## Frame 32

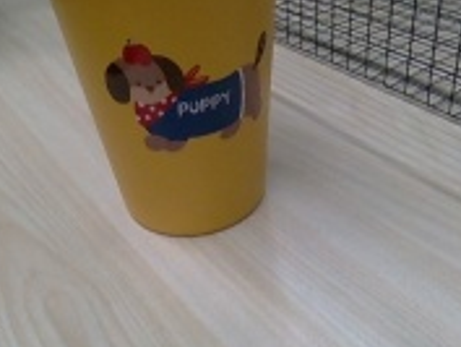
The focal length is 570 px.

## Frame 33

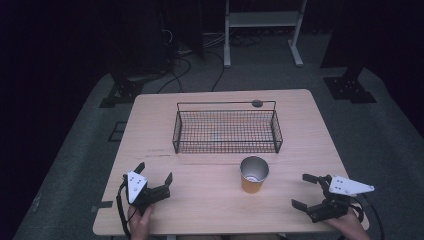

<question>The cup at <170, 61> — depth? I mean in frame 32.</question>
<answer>around 16.8 cm</answer>
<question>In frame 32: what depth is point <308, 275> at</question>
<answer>around 19.8 cm</answer>
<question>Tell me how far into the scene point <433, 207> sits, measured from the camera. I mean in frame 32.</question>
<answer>around 22.2 cm</answer>
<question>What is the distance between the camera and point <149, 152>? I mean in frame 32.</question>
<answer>around 19.2 cm</answer>
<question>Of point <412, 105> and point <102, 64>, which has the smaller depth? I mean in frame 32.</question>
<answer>point <102, 64></answer>
